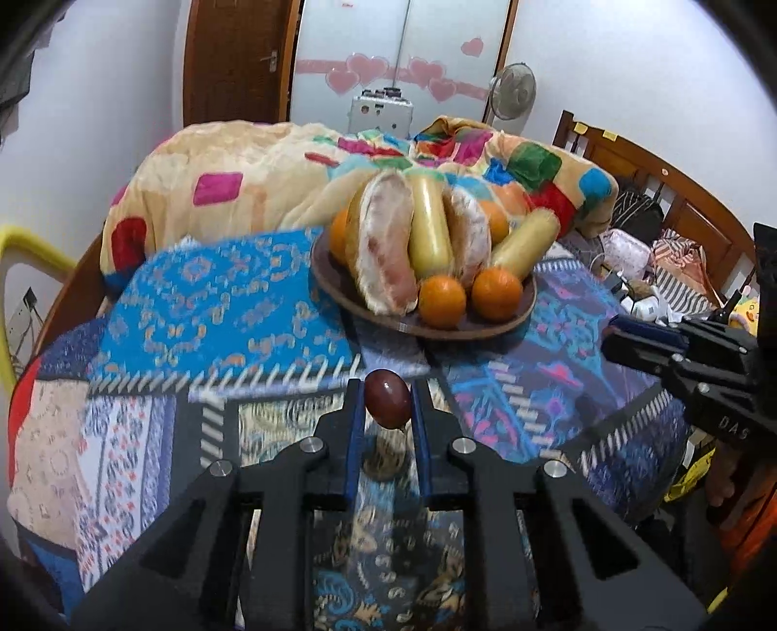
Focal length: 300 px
Sorting items by how far they are from the camera, farthest first, does the dark red grape-like fruit near (387, 395) come after the small orange near (441, 296)? Answer in JSON. Answer: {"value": "yes"}
After a quarter turn clockwise of the image, which of the small orange near (441, 296) or the dark red grape-like fruit near (387, 395) lies closer to the right edge? Answer in JSON. Answer: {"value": "the small orange"}
